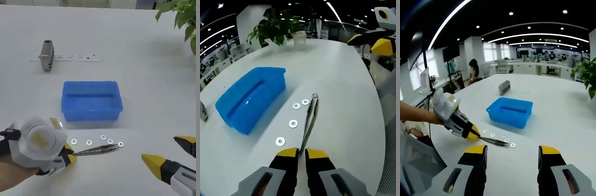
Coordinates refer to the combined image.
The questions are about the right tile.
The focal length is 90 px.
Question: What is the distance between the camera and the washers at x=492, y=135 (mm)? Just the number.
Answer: 290

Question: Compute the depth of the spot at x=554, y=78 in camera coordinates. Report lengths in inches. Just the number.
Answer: 32.1

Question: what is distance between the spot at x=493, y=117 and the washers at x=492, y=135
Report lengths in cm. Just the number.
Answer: 8.1

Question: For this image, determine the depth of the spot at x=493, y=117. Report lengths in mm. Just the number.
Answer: 350

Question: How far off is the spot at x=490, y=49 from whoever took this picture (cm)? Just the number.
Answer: 550.9

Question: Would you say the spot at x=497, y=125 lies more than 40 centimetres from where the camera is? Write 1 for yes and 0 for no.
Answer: 0

